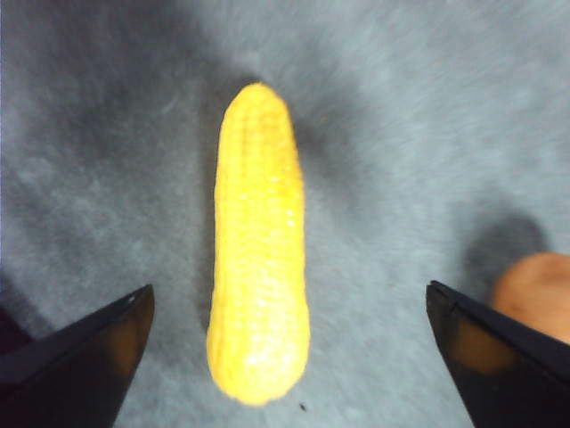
Estimate the distance that separates the potato located at (538, 289) and the corn located at (258, 245). Measure in centimetres. Roughly is fine. Write numbers in words.
Answer:
twelve centimetres
Of the corn located at (258, 245) and the point at (548, 410), which has the smaller depth?
Answer:
the point at (548, 410)
From the camera, how far is the point at (247, 225)? Measure in centimetres. Roughly is fine. Write numbers in words.
Answer:
seventeen centimetres
